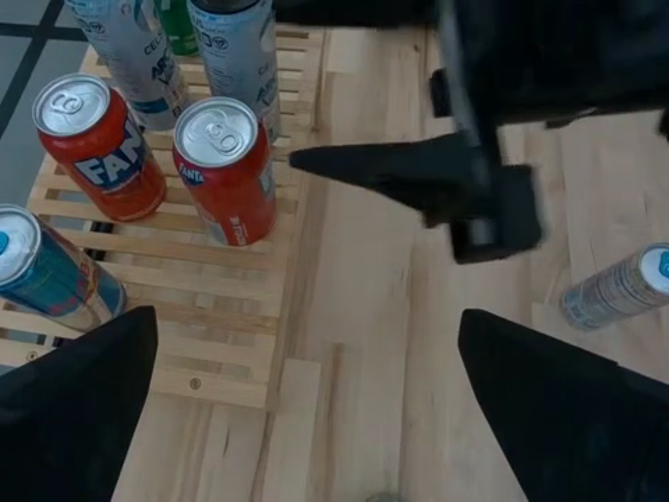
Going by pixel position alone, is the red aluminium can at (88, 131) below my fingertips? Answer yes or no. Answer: no
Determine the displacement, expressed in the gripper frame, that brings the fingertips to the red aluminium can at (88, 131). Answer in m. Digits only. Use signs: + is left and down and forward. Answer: [0.137, -0.031, 0.211]
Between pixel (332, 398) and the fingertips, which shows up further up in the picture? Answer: the fingertips
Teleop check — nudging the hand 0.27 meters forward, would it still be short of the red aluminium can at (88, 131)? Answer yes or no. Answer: no
